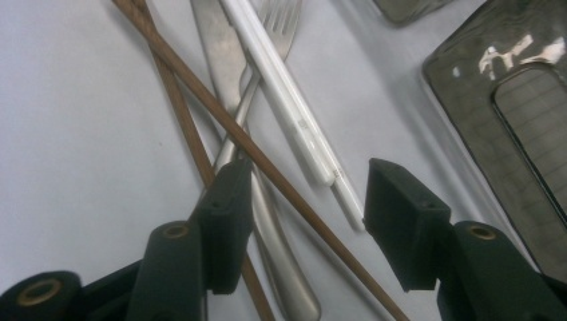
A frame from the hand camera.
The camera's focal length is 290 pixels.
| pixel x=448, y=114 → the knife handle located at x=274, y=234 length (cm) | 11.9 |
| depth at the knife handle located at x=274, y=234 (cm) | 14.5 |
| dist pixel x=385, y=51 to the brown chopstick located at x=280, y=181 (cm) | 10.3 |
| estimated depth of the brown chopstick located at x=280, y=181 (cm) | 15.0 |
